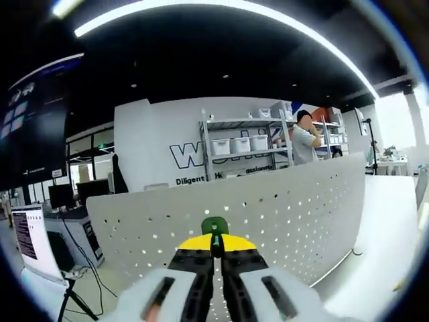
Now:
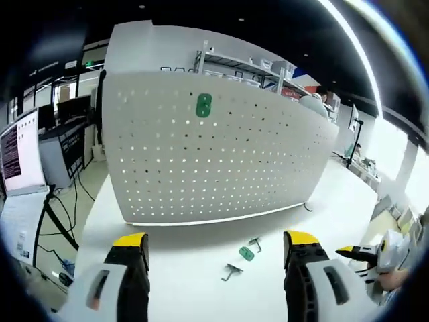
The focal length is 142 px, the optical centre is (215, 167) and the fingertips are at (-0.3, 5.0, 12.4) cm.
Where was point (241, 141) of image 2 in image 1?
[269, 232]
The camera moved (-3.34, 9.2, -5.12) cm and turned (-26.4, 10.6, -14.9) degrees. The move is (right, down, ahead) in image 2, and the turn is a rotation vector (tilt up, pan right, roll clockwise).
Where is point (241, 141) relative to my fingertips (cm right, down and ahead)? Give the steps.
In image 1: (269, 232)
Lens distortion: too large to triangulate
Depth ≈ 29.4 cm
Right of the camera ≈ 5.6 cm
Down from the camera ≈ -5.4 cm
From the fingertips = (right, down, depth) − fingertips = (5.6, -5.4, 29.4) − (-0.3, 5.0, 12.4) = (5.9, -10.4, 17.0) cm
Between the fingers? no
